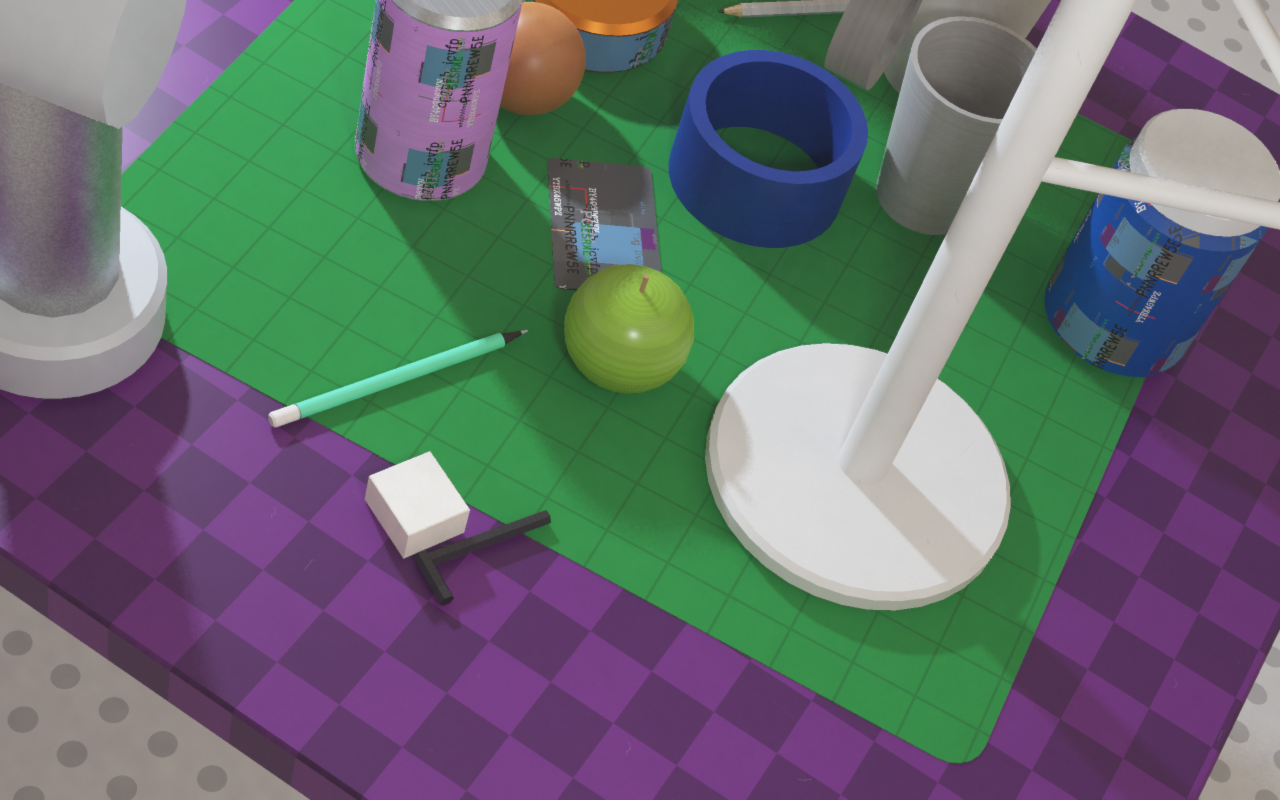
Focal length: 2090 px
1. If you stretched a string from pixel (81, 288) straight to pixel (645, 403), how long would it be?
approx. 10.3in
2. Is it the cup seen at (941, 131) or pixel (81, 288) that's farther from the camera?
the cup seen at (941, 131)
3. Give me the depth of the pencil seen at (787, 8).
approx. 45.6in
